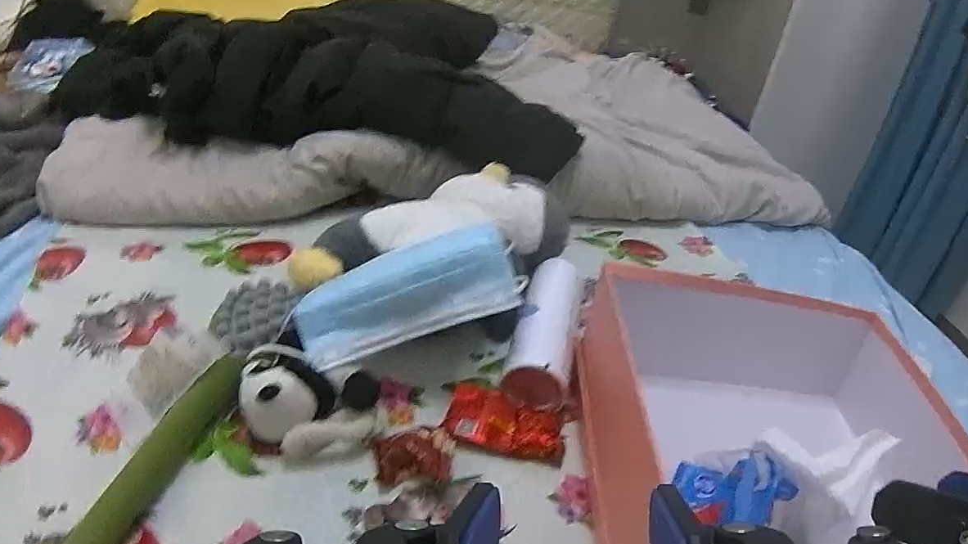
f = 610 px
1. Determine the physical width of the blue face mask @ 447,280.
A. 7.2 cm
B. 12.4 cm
A
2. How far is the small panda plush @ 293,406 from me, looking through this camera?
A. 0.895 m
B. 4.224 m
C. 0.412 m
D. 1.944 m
C
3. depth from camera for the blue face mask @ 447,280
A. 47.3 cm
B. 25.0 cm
A
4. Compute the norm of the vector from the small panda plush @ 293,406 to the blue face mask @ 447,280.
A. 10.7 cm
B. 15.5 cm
B
